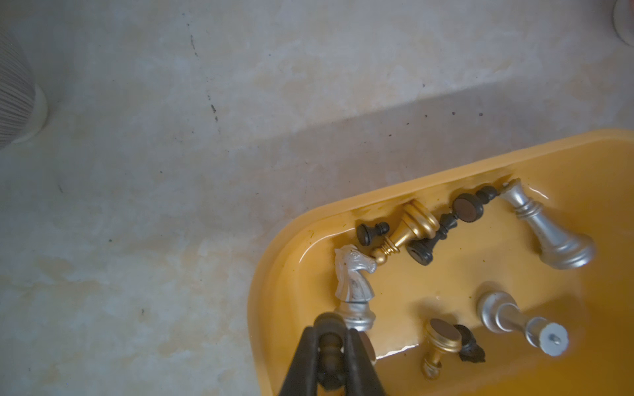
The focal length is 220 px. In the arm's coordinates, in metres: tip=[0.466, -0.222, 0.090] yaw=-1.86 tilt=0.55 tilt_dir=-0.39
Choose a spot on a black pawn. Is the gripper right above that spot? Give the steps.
Black pawn: pixel (366, 233)
Spot straight below the gripper: (322, 331)
Error right in the image: about 0.035 m
Error up in the image: about 0.037 m
Image right, in the arm's axes = (cos(yaw), sin(yaw)) = (cos(-1.86), sin(-1.86)) = (-0.285, -0.958)
Image up, in the arm's axes = (-sin(yaw), cos(yaw)) = (0.958, -0.285)
Move = error right * image right + error up * image up = 0.035 * (-0.285, -0.958) + 0.037 * (0.958, -0.285) = (0.025, -0.044) m
New position = tip + move = (0.466, -0.222) + (0.025, -0.044) = (0.491, -0.266) m
Length of the move = sqrt(0.025^2 + (-0.044)^2) = 0.051 m
Lined up (within 0.02 m)? 0.051 >= 0.02, so no
